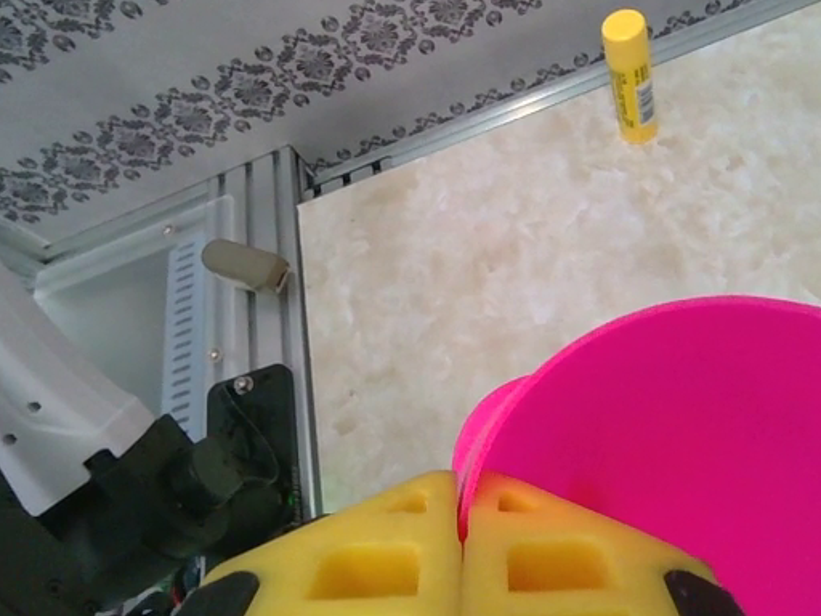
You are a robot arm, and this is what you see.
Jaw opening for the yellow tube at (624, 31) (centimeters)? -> Roughly 2.4 cm.
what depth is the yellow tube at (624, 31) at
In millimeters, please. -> Roughly 380 mm.
